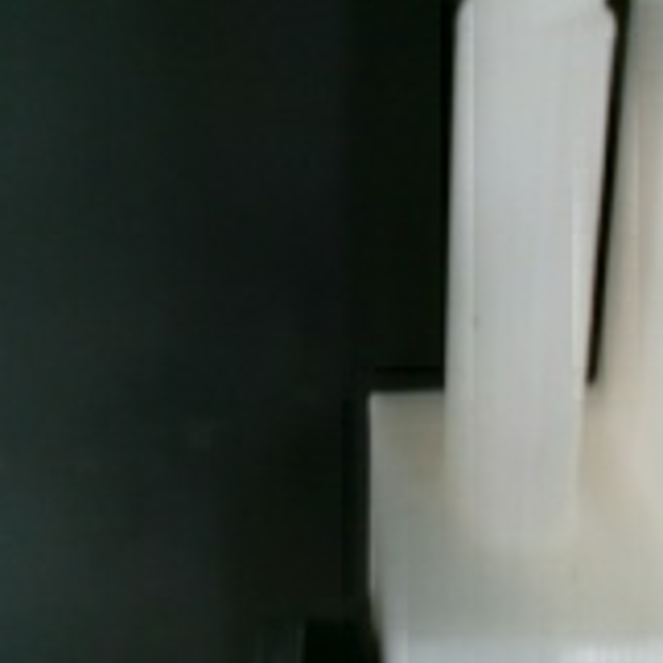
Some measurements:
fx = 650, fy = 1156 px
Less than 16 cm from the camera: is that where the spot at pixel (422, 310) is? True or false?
True
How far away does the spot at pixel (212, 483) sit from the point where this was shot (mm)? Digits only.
90
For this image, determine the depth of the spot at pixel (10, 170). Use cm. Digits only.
8.1
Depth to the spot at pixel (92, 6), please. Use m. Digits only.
0.077
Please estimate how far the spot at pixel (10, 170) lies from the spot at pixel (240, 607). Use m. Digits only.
0.042
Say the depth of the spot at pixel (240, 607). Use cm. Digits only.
8.7
